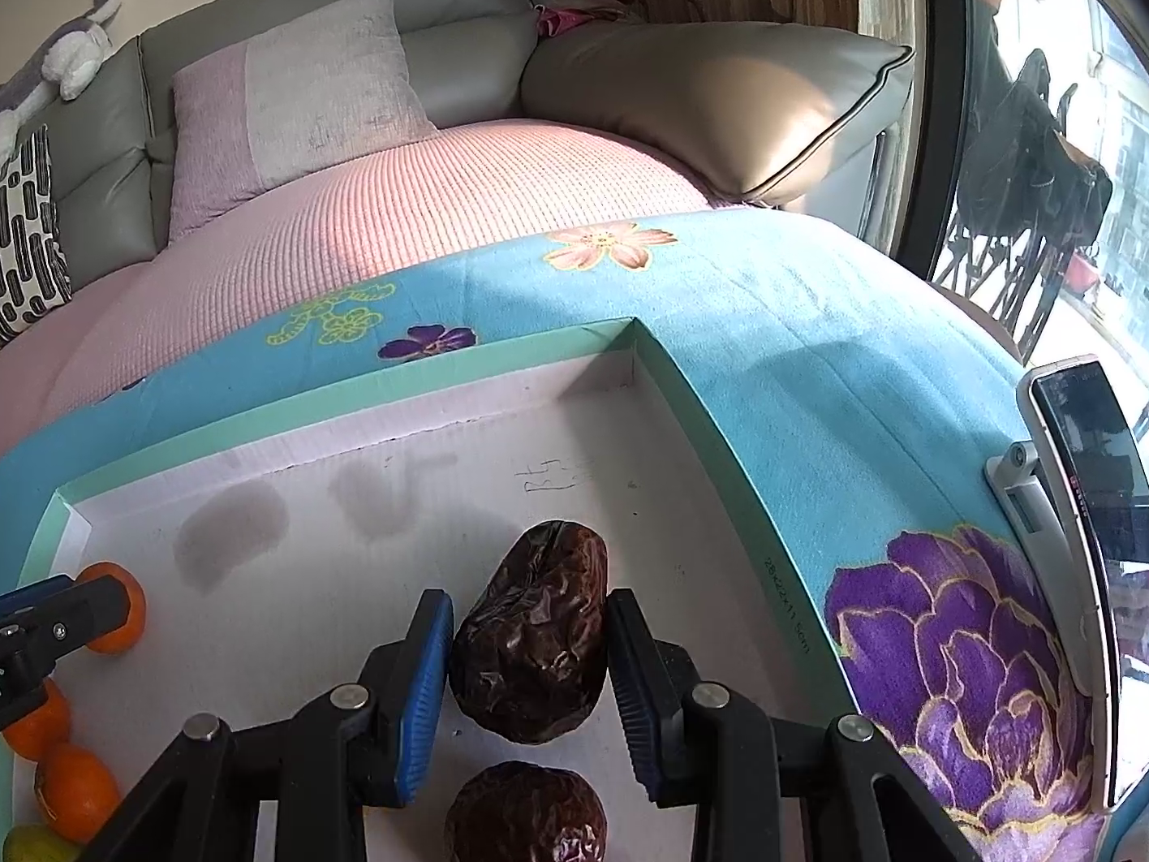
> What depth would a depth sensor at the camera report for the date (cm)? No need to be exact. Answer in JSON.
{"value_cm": 10}
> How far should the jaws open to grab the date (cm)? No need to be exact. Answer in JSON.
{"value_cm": 3}
